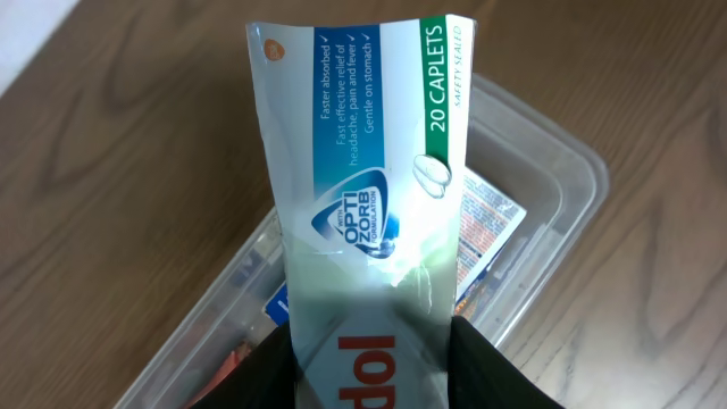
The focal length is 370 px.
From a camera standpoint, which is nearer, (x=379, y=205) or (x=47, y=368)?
(x=379, y=205)

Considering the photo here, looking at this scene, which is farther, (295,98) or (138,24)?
(138,24)

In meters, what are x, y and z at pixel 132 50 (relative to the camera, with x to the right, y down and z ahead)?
(-0.219, -0.145, 0.342)

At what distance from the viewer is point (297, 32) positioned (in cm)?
7.6

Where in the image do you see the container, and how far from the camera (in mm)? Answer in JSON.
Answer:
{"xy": [568, 170], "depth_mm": 204}

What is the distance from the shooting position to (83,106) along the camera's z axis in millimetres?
337

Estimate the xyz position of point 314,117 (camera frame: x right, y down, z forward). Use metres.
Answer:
(-0.010, -0.018, 0.074)

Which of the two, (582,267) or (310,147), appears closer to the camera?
(310,147)

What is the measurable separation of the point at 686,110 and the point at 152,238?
0.442 m

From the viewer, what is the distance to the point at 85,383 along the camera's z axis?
295 mm

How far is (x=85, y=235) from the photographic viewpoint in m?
0.316

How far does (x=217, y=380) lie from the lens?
0.251 m

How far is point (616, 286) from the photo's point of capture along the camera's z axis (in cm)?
26.7

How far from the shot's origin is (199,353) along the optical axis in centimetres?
26.6

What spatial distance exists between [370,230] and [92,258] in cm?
33.7

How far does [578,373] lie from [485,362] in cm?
24.9

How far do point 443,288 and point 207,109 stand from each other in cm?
31.0

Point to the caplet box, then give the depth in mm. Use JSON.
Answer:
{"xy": [364, 170], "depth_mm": 74}

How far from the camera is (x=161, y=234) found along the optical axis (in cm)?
31.0
